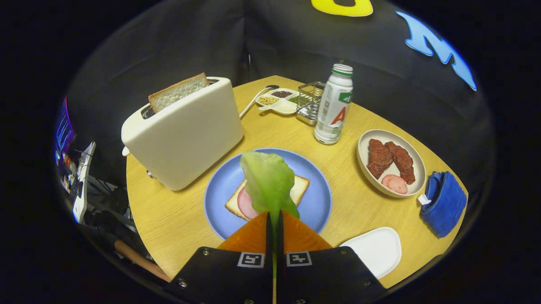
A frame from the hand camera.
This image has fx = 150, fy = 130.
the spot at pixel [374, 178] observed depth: 21.4 cm
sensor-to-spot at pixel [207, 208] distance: 20.1 cm
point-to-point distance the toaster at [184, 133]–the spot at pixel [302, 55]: 67.2 cm
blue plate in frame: yes
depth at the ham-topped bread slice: 22.6 cm
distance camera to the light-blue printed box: light-blue printed box not found
